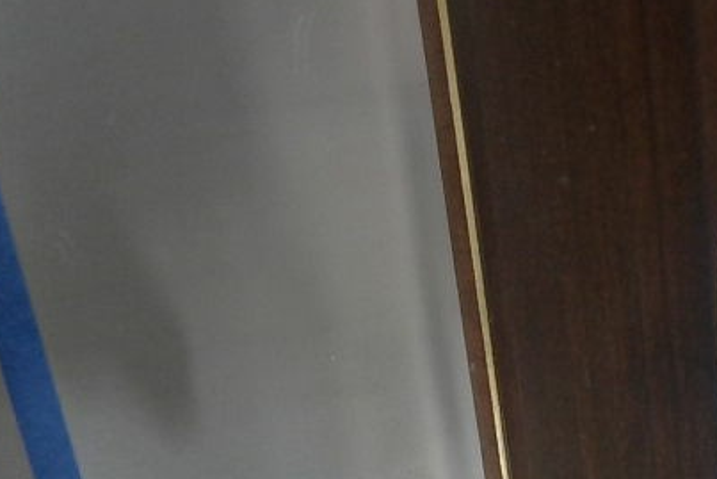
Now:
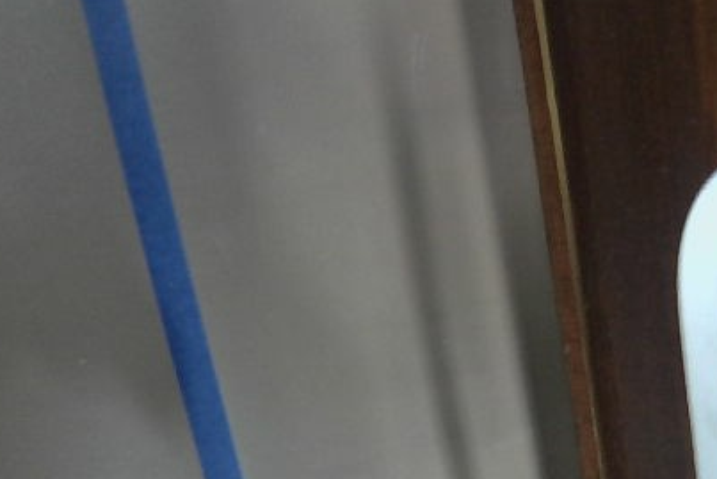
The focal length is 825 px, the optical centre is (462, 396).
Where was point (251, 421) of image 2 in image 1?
[101, 447]
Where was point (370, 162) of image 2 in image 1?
[244, 160]
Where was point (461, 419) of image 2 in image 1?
[350, 443]
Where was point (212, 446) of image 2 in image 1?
[53, 475]
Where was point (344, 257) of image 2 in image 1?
[212, 265]
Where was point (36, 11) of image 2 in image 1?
out of view
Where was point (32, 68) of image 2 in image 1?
out of view
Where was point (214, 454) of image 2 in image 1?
out of view
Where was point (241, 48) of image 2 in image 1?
[87, 27]
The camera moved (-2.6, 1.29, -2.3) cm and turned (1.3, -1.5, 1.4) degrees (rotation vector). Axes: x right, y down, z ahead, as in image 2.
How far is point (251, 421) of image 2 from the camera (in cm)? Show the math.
In image 1: (101, 447)
Lens distortion: small
Without the rotation = (101, 447) rotated by (-1.3, 1.5, -1.4) degrees = (127, 474)
Disparity in x = 127 - 251 = -124 px
Pixels from centre = 127 - 462 = -335 px
Depth = (focal length × move right - pixels from centre × move ahead) / disparity = (825 × (-2.6) - (-335) × (-2.3)) / (-124) = (-2145 - 770.5) / (-124) = -2915.5 / (-124) = 23.5 cm
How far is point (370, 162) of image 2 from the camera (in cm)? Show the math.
In image 1: (244, 160)
Lens distortion: small
Without the rotation = (244, 160) rotated by (-1.3, 1.5, -1.4) degrees = (263, 187)
Disparity in x = 263 - 370 = -107 px
Pixels from centre = 263 - 462 = -199 px
Depth = (focal length × move right - pixels from centre × move ahead) / disparity = (825 × (-2.6) - (-199) × (-2.3)) / (-107) = (-2145 - 457.7) / (-107) = -2602.7 / (-107) = 24.3 cm
